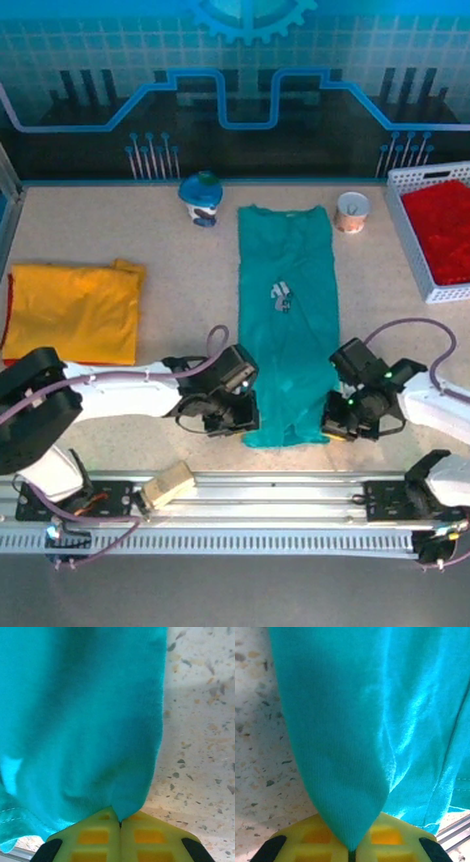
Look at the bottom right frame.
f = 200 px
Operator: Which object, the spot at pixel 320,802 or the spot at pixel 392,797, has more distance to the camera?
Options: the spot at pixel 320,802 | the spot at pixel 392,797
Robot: the spot at pixel 392,797
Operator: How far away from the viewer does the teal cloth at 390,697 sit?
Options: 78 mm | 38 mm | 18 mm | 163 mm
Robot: 78 mm
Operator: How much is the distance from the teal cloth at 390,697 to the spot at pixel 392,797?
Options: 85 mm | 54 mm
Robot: 54 mm
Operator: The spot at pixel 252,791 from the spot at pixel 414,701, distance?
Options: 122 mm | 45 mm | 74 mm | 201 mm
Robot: 74 mm
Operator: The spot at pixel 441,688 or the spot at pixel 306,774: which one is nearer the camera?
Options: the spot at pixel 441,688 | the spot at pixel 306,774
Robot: the spot at pixel 306,774
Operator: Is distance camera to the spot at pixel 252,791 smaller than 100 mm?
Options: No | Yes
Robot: Yes
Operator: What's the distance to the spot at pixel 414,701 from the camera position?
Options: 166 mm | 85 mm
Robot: 85 mm
